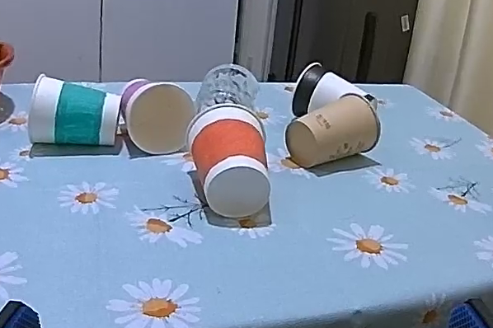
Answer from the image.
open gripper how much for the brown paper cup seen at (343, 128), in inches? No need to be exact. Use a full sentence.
The real-world width of the brown paper cup seen at (343, 128) is close to 2 in.
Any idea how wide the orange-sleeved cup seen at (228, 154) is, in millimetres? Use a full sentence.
Measured across, the orange-sleeved cup seen at (228, 154) comes to 60 mm.
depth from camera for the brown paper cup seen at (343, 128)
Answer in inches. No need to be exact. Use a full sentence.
In this image, the depth of the brown paper cup seen at (343, 128) is roughly 21 in.
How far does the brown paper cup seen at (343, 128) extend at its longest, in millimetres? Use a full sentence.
Measured along its longest side, the brown paper cup seen at (343, 128) is about 105 mm.
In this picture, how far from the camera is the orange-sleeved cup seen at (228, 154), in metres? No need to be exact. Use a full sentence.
Measured from the camera, the orange-sleeved cup seen at (228, 154) is 0.42 m away.
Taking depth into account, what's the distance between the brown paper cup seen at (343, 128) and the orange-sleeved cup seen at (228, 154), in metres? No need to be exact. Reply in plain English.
Straight-line distance, the brown paper cup seen at (343, 128) to the orange-sleeved cup seen at (228, 154): 0.16 m.
